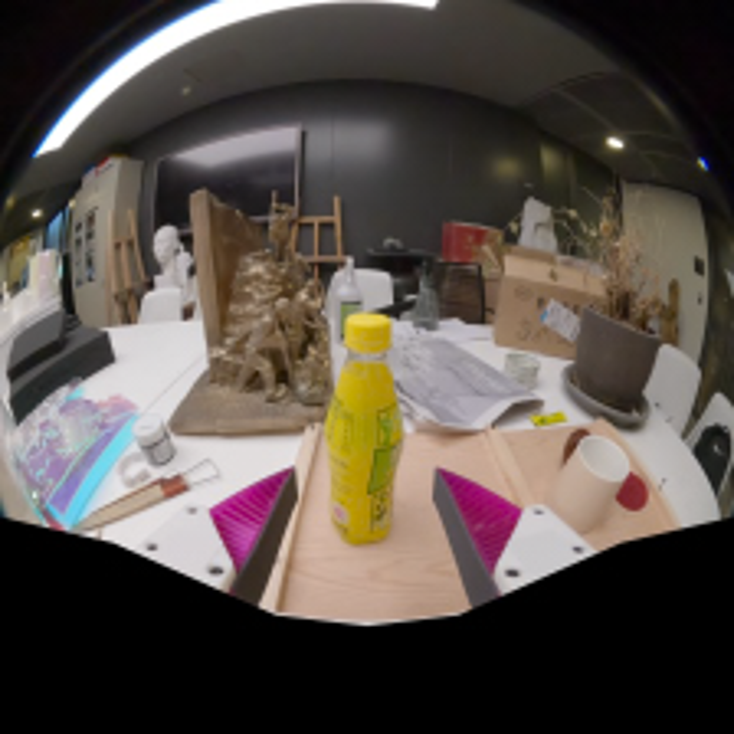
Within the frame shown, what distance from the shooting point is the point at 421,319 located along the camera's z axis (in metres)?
0.88

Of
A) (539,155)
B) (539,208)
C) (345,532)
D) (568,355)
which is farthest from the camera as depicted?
(539,155)

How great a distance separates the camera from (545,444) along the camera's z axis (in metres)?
0.39

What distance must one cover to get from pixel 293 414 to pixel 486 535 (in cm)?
35.5

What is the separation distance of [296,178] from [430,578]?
2.48 meters

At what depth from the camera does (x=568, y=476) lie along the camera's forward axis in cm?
24.6

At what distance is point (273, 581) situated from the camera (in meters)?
0.19

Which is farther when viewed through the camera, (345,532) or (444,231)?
(444,231)

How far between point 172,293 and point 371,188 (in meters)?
1.73

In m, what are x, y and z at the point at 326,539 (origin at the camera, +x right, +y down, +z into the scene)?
(-0.043, 0.181, 0.258)

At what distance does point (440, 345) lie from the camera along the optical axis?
742 mm

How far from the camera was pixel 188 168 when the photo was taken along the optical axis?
67.06 inches

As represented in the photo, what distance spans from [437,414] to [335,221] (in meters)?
2.10

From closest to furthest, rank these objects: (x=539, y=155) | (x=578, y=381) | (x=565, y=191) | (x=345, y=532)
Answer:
(x=345, y=532)
(x=578, y=381)
(x=539, y=155)
(x=565, y=191)

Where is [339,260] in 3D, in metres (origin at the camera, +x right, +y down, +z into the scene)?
(-0.225, -0.839, 2.168)

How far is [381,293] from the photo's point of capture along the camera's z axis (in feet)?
5.52

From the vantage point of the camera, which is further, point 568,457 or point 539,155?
point 539,155

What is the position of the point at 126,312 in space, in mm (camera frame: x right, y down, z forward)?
(-2234, -492, 1884)

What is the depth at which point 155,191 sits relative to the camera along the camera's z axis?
1720mm

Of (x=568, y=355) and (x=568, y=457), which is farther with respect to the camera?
(x=568, y=355)

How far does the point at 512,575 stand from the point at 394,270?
2339 millimetres

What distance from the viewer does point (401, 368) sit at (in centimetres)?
61.3

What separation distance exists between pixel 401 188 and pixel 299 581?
2.54m
